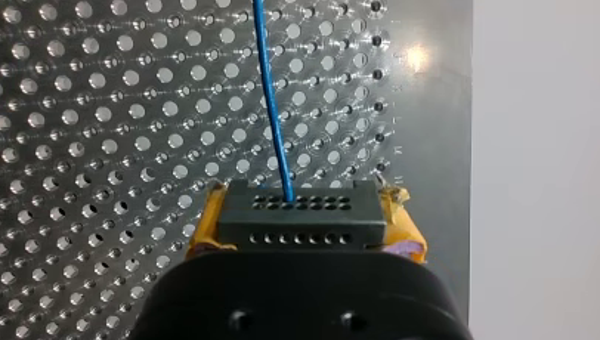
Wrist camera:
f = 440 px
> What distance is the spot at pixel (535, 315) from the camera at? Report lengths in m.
roughly 0.380 m
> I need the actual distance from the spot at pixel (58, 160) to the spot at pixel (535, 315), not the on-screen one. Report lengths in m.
roughly 0.391 m
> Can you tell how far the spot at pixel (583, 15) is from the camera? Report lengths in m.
roughly 0.323 m
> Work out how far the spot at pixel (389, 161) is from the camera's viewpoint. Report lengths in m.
roughly 0.321 m
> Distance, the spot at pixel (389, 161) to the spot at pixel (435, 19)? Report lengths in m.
roughly 0.100 m
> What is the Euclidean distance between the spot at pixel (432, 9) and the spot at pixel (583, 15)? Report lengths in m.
roughly 0.118 m
